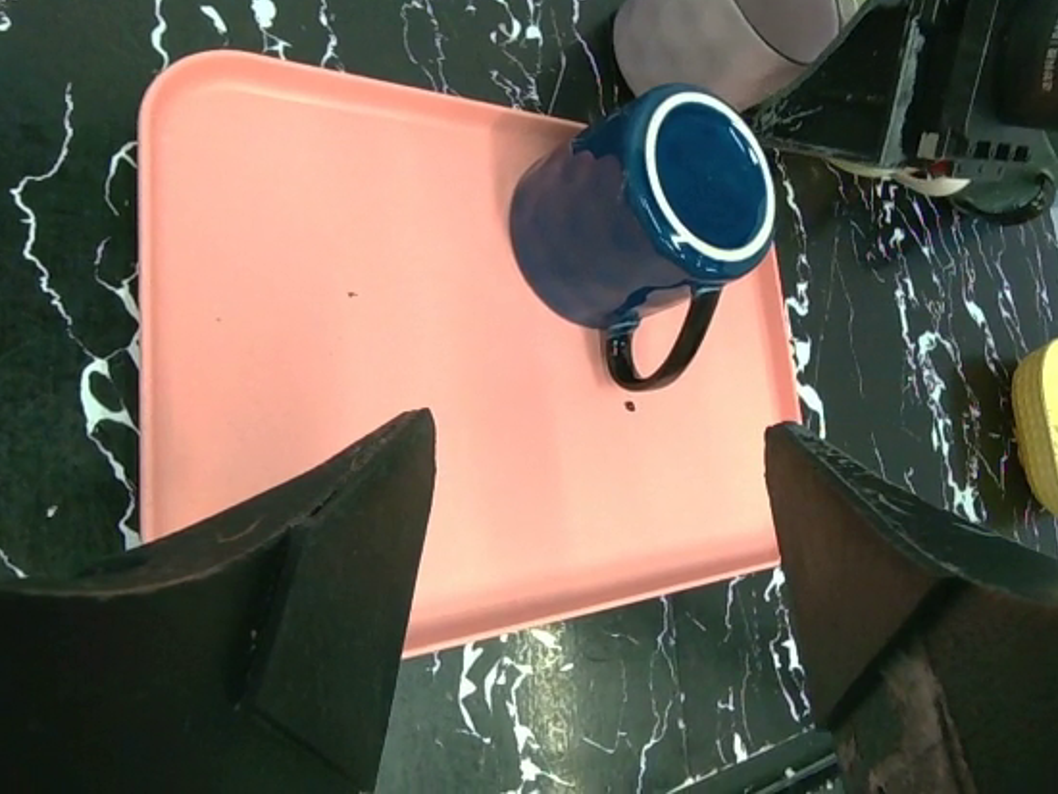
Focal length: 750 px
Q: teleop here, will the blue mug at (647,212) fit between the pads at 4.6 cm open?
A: no
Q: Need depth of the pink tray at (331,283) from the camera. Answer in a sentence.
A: The pink tray at (331,283) sits about 28.2 cm away.
